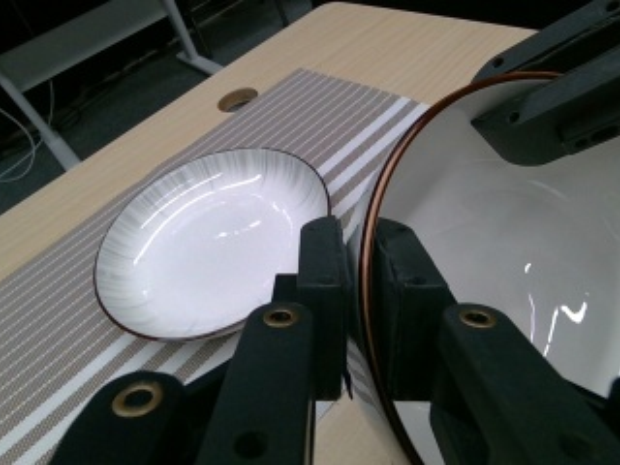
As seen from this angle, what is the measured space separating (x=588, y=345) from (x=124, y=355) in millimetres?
276

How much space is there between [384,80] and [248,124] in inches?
6.02

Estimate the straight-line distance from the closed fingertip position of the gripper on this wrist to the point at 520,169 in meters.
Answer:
0.063

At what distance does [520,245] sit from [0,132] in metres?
2.225

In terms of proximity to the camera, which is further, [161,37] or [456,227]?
[161,37]

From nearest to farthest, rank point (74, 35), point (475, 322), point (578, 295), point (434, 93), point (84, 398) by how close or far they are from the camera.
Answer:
point (475, 322), point (578, 295), point (84, 398), point (434, 93), point (74, 35)

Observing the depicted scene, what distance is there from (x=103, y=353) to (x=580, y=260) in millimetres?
296

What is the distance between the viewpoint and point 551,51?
4.32 inches

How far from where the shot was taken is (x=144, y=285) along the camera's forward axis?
1.048ft

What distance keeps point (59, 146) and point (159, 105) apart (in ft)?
1.458

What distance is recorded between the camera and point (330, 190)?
14.00 inches

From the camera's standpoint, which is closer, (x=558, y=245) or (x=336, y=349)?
(x=336, y=349)

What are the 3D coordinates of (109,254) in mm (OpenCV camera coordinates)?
(-154, 17, 326)

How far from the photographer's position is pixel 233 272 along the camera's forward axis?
31.3cm

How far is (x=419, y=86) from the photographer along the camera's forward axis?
16.80 inches

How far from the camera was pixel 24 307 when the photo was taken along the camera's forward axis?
1.142ft

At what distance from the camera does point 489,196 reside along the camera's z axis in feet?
0.439

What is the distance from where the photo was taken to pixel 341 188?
35.3 cm

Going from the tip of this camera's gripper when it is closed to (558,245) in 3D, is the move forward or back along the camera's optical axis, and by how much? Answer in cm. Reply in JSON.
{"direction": "forward", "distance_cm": 2.7}

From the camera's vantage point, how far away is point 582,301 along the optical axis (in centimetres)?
13.5

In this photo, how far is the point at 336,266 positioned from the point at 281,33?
23.00 inches

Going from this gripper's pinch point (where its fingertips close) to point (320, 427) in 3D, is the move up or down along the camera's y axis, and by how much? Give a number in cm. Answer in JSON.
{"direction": "down", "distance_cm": 10.1}

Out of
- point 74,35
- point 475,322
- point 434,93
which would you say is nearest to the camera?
point 475,322

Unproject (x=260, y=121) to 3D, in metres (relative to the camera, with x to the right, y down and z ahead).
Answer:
(-0.052, -0.119, 0.451)

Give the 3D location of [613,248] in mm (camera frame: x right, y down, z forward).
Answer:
(98, 5, 133)

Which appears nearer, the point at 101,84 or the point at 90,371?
the point at 90,371

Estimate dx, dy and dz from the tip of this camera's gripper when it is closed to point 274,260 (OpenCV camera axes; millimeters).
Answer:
(-38, 13, 198)
